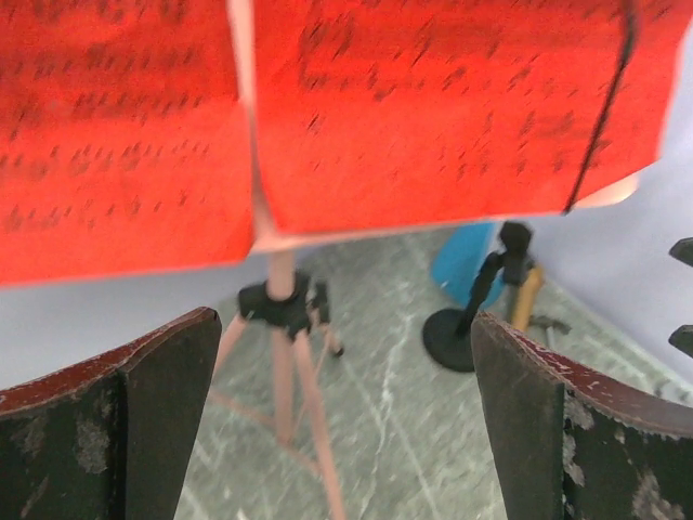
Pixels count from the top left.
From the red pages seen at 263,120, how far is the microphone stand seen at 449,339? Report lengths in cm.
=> roughly 55.4 cm
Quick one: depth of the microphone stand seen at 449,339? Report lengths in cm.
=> roughly 69.1 cm
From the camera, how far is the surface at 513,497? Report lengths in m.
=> roughly 0.105 m
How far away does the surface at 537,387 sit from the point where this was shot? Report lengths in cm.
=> roughly 9.1 cm
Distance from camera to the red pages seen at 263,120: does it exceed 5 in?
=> yes
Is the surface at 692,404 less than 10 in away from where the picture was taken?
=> no
